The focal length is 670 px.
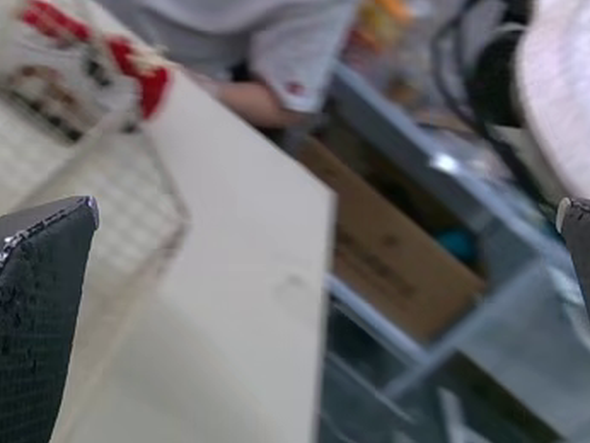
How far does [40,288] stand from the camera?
7.8 cm

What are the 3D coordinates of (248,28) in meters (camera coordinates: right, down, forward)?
(-0.069, -0.286, 0.973)

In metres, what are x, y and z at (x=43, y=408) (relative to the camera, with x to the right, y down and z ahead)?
(-0.030, 0.022, 0.081)

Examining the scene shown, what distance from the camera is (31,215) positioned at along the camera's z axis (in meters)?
0.085

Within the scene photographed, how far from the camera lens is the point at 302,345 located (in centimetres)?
56.9

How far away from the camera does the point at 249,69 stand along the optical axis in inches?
40.35

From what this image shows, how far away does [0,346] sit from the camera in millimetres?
69

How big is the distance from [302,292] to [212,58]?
51.0cm

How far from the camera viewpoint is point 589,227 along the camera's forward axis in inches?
3.88

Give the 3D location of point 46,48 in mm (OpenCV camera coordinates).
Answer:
(-189, -132, 495)

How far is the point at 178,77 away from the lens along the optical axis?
842 mm

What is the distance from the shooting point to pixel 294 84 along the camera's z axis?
0.997 meters

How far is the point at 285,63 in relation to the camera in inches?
38.76
